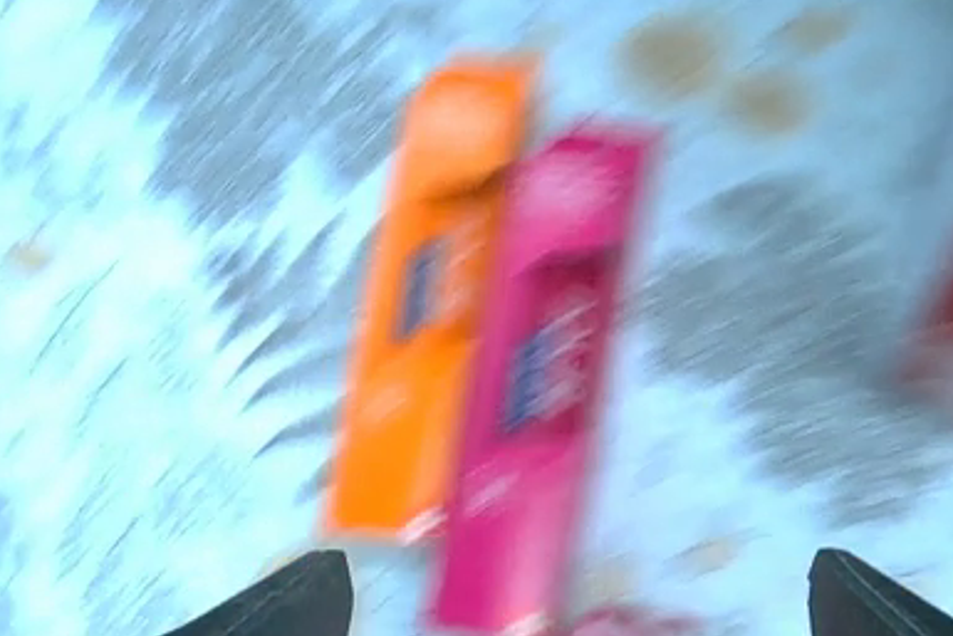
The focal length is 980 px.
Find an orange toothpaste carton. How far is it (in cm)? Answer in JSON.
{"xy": [466, 117], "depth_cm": 32.2}
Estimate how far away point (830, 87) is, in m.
0.352
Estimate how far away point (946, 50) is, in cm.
35.3
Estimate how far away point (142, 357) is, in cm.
34.2
